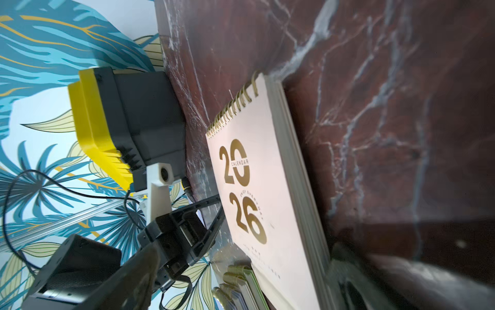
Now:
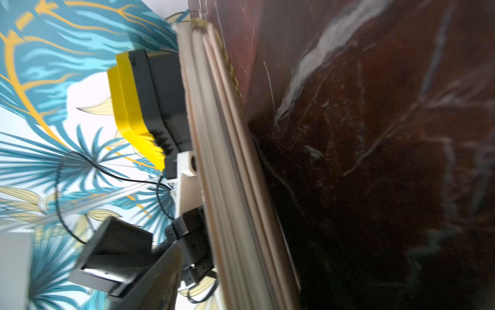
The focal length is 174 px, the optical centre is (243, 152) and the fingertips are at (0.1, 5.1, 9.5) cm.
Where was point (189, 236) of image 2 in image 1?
[163, 237]
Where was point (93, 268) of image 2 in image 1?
[55, 289]
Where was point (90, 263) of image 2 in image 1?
[52, 283]
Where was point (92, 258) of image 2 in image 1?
[54, 277]
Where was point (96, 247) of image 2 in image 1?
[58, 266]
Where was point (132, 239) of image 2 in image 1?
[99, 255]
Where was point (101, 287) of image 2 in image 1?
out of view
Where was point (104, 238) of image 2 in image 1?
[68, 256]
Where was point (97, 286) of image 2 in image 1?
out of view
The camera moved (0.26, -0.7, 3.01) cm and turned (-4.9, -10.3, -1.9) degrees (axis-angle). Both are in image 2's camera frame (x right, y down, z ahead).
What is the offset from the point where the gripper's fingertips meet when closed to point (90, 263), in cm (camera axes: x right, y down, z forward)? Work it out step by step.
Same point in image 1: (52, 283)
Lens distortion: small
With the camera's turn undone = (52, 283) rotated by (4.9, 10.3, 1.9) degrees = (114, 239)
Parallax in x = 114 − 90 = 24 px
Pixels from centre = 114 − 243 = -129 px
Depth = (focal length × move right − pixels from centre × move ahead) / parallax = (174 × 0.26 − (-129) × 3.01) / 24 = (45.24 − (-388.29)) / 24 = 433.53 / 24 = 18.1 cm
Right of the camera ≈ -15.9 cm
Down from the camera ≈ 10.8 cm
From the fingertips = (right, down, depth) − fingertips = (-15.9, 10.8, 18.1) − (0.1, 5.1, 9.5) = (-16.0, 5.7, 8.6) cm
Between the fingers? no
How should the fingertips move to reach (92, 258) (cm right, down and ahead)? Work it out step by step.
Same point in image 1: (54, 277)
Lens distortion: small
With the camera's turn undone = (54, 277) rotated by (4.9, 10.3, 1.9) degrees = (115, 235)
Parallax in x = 115 − 92 = 23 px
Pixels from centre = 115 − 243 = -128 px
Depth = (focal length × move right − pixels from centre × move ahead) / parallax = (174 × 0.26 − (-128) × 3.01) / 23 = (45.24 − (-385.28)) / 23 = 430.52 / 23 = 18.7 cm
Right of the camera ≈ -16.2 cm
Down from the camera ≈ 10.6 cm
From the fingertips = (right, down, depth) − fingertips = (-16.2, 10.6, 18.7) − (0.1, 5.1, 9.5) = (-16.3, 5.5, 9.2) cm
Between the fingers? no
